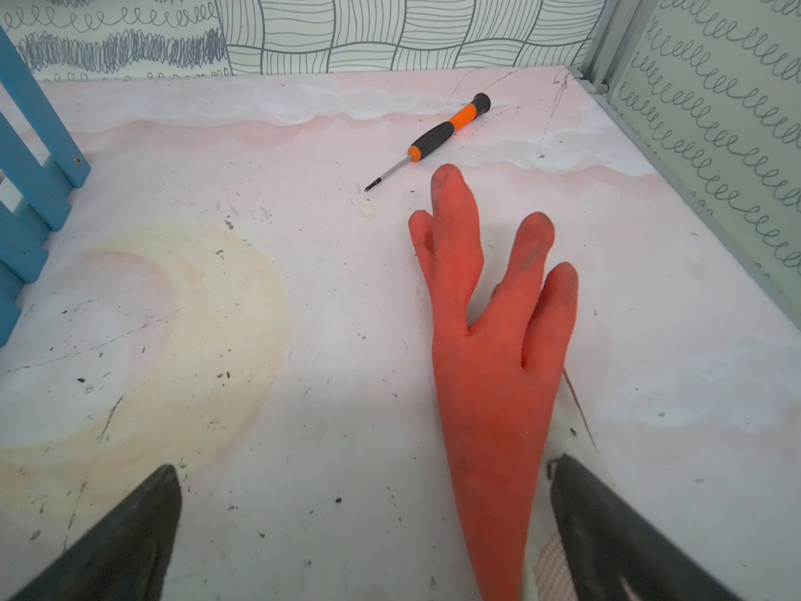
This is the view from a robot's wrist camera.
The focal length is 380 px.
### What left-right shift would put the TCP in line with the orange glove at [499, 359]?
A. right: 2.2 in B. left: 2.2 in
A. right: 2.2 in

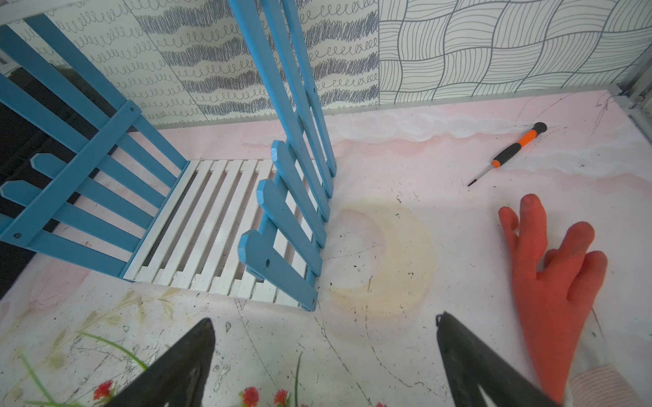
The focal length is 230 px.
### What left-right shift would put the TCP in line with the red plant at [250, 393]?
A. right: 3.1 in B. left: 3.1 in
B. left: 3.1 in

